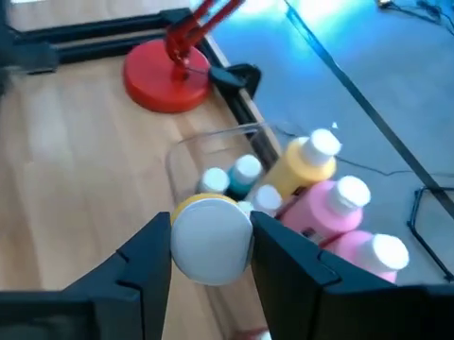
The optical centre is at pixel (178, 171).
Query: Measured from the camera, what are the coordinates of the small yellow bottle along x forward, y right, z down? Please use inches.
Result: (11.1, 4.4, -0.1)
